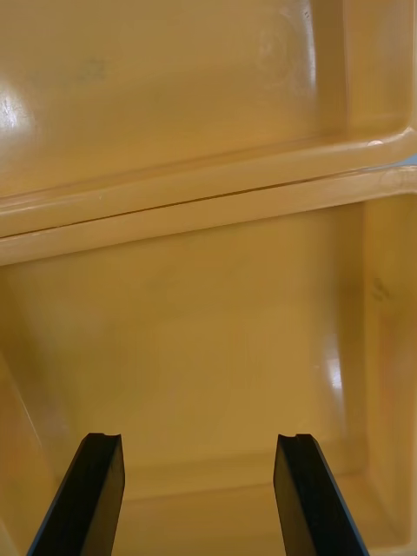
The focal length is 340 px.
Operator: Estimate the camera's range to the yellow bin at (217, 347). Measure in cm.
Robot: 28.6 centimeters
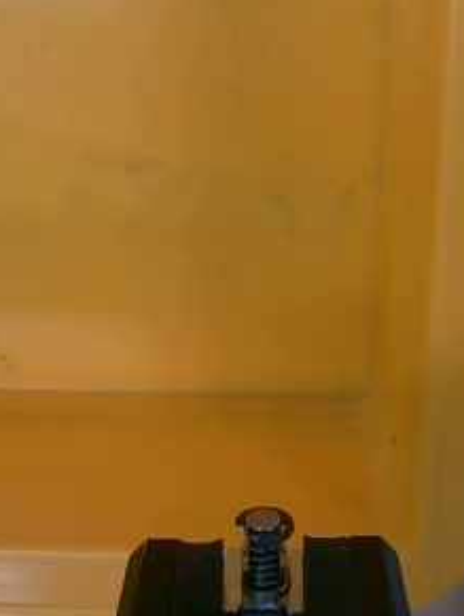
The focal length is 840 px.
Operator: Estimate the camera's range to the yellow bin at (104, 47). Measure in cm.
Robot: 21.7 centimeters
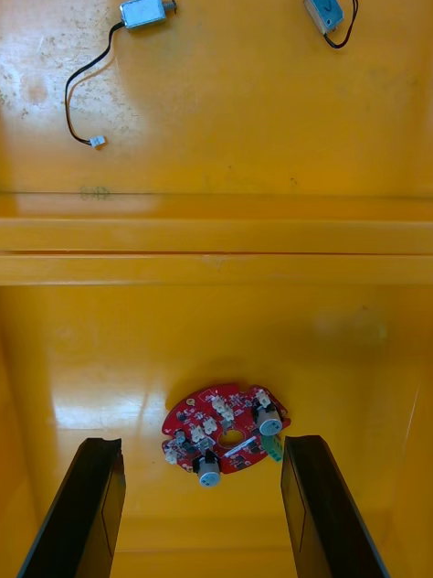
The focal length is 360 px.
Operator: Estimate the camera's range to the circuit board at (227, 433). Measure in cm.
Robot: 26.7 centimeters
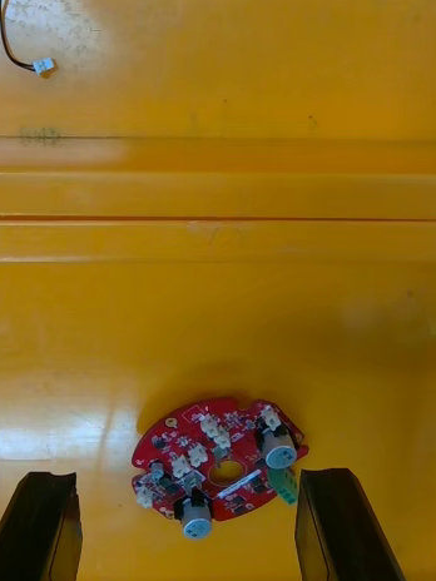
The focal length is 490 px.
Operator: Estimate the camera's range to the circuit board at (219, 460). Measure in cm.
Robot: 26.4 centimeters
